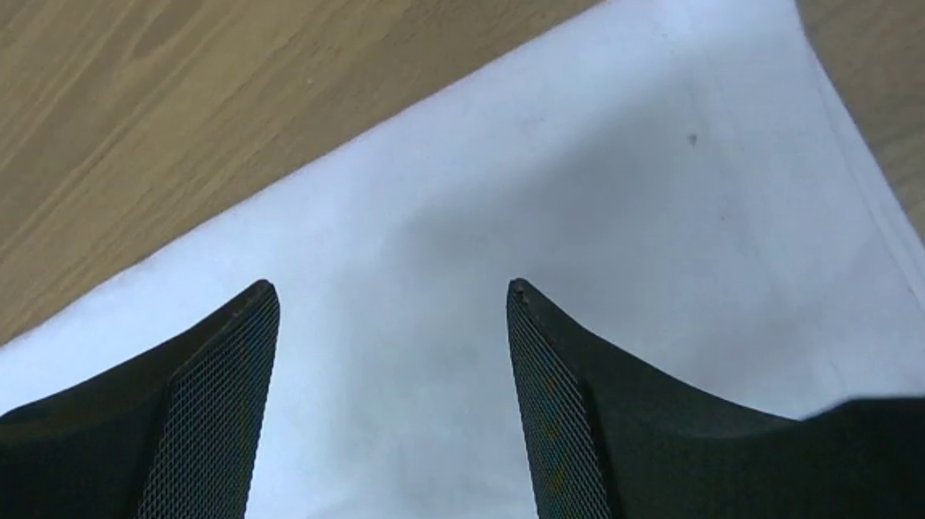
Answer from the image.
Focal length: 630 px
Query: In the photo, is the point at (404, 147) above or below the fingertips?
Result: In the photo, the point at (404, 147) is above the fingertips.
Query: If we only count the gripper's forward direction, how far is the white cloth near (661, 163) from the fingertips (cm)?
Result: That'd be 3.1 cm.
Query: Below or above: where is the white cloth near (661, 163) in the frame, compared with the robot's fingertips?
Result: The white cloth near (661, 163) appears above the robot's fingertips in the frame.
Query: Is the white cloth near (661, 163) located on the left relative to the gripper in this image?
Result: No.
